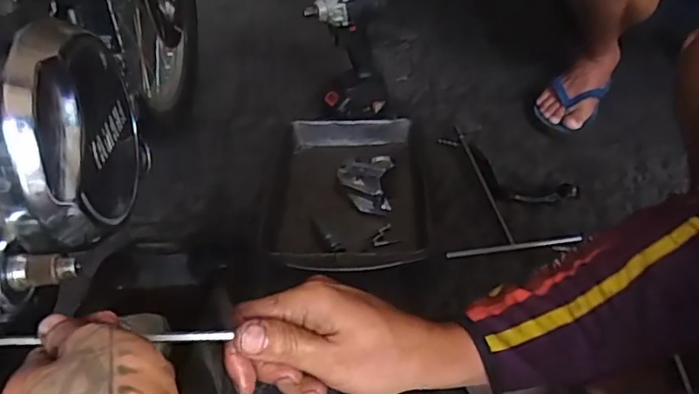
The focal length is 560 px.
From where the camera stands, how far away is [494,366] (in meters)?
0.331

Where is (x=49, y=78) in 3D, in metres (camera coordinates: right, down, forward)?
(-0.157, -0.062, 0.295)

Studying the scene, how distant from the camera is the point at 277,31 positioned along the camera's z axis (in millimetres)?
1349

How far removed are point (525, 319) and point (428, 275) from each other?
408 mm

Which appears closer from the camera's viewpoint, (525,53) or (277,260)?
(277,260)

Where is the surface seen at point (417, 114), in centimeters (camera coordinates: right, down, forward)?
(12.6, -15.2, 104.2)

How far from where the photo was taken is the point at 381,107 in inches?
40.06

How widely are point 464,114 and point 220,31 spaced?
0.677m

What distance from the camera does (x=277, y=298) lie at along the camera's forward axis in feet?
1.038

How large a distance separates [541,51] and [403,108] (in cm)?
34.9

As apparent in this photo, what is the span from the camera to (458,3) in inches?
55.93

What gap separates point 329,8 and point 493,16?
59.0 cm

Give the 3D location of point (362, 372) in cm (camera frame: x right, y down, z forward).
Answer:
(0.7, 9.6, 30.8)

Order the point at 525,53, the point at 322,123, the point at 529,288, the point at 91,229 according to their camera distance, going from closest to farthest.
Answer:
1. the point at 91,229
2. the point at 529,288
3. the point at 322,123
4. the point at 525,53

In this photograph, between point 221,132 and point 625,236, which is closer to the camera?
point 625,236

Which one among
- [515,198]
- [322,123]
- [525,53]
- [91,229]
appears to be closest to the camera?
[91,229]

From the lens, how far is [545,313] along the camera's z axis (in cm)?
34.3

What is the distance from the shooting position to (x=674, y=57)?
3.490ft

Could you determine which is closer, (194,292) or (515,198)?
(194,292)

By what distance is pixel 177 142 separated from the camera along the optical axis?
99.2 centimetres

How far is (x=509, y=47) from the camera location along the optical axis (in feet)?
4.042

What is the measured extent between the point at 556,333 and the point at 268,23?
123.2 cm

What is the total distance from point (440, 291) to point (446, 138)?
32.7 centimetres
